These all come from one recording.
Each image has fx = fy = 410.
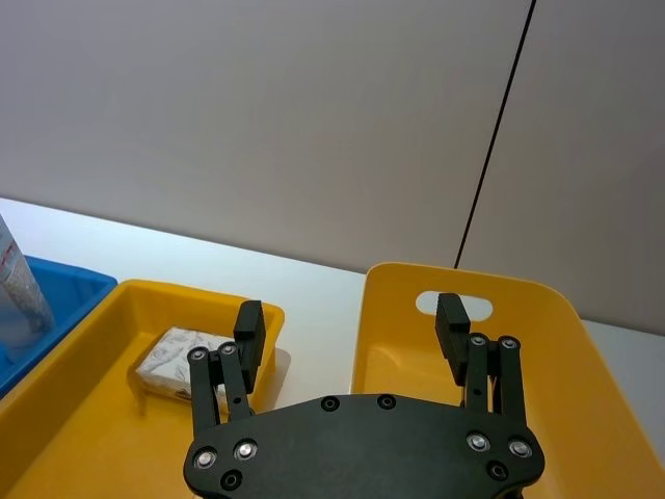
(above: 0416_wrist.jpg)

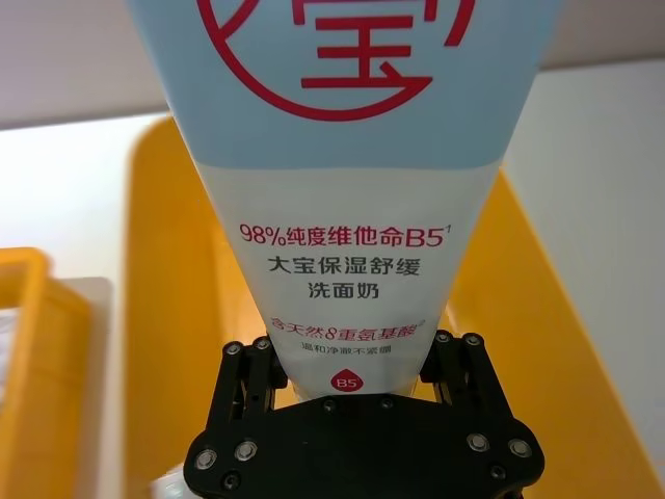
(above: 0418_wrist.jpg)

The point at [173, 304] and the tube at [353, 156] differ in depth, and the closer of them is the tube at [353, 156].
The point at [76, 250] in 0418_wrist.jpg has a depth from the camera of 13 in.
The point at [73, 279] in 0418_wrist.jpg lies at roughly 12 in from the camera.
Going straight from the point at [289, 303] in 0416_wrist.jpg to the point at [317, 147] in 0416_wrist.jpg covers 8 in.
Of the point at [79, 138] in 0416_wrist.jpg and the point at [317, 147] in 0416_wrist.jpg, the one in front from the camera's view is the point at [317, 147] in 0416_wrist.jpg.
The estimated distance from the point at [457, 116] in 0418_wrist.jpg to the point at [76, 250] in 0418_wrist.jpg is 14 in.
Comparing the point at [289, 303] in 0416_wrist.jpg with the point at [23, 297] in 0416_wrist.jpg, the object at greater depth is the point at [289, 303] in 0416_wrist.jpg.
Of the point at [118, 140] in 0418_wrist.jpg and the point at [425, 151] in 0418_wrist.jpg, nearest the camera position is the point at [425, 151] in 0418_wrist.jpg.
